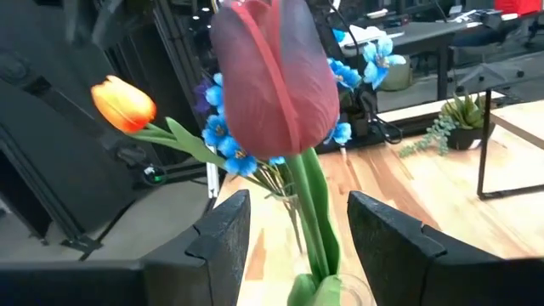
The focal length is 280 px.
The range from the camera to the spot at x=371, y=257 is 85 millimetres.
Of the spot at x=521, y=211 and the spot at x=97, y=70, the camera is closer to the spot at x=521, y=211.
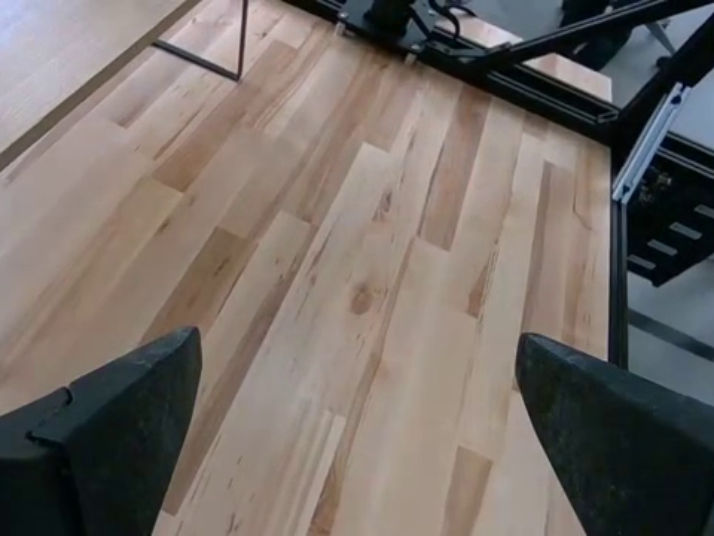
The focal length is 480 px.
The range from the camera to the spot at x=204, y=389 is 368 millimetres.
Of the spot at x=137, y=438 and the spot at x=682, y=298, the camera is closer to the spot at x=137, y=438.
